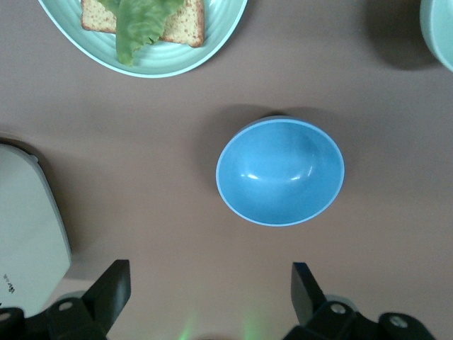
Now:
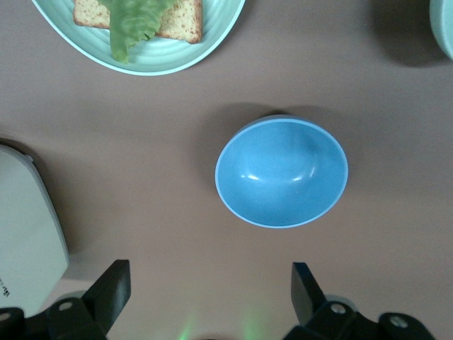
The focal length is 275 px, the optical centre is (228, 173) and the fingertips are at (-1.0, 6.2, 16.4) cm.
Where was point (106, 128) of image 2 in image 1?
[110, 129]
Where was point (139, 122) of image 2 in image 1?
[142, 123]
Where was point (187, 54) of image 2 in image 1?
[189, 58]
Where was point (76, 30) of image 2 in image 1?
[83, 34]
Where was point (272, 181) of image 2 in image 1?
[271, 181]
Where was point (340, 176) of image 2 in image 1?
[337, 175]
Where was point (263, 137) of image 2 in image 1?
[263, 137]
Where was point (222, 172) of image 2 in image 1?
[222, 171]
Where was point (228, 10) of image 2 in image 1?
[228, 16]
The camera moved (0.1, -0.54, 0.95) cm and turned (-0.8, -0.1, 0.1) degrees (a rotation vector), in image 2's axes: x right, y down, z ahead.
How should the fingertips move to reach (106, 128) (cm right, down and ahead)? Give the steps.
Same point in image 1: (110, 129)
Lens distortion: small
Without the rotation = (110, 129) rotated by (0.8, 0.1, -0.1) degrees = (110, 125)
Disparity in x = 110 - 106 = 4 px, too small to triangulate
Depth ≈ 33.0 cm
Right of the camera ≈ -14.8 cm
Down from the camera ≈ -5.4 cm
From the fingertips = (right, down, depth) - fingertips = (-14.8, -5.4, 33.0) - (-1.0, 6.2, 16.4) = (-13.8, -11.6, 16.6) cm
Between the fingers? no
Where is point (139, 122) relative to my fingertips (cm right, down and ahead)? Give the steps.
Same point in image 1: (142, 123)
Lens distortion: small
Without the rotation = (142, 123) rotated by (0.8, 0.1, -0.1) degrees = (142, 119)
Disparity in x = 142 - 139 = 3 px, too small to triangulate
Depth ≈ 32.2 cm
Right of the camera = (x - centre x) * depth / focal length = (139 - 228) * 32.2 / 275 = -10.4 cm
Down from the camera = (y - centre y) * depth / focal length = (122 - 173) * 32.2 / 275 = -6.0 cm
From the fingertips = (right, down, depth) - fingertips = (-10.4, -6.0, 32.2) - (-1.0, 6.2, 16.4) = (-9.4, -12.2, 15.8) cm
Between the fingers? no
